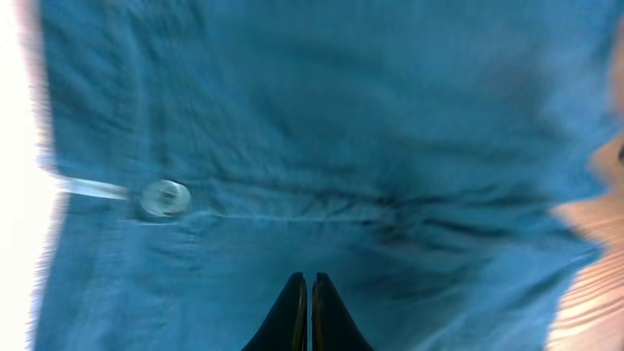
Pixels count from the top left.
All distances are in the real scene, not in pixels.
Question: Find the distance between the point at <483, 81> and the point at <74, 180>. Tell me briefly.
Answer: roughly 11.5 in

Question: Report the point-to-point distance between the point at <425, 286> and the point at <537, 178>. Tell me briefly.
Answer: About 6.3 in, straight-line.

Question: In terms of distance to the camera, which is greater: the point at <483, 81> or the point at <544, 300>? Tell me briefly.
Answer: I'd go with the point at <544, 300>.

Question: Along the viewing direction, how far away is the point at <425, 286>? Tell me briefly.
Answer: Depth: 10.0 in.

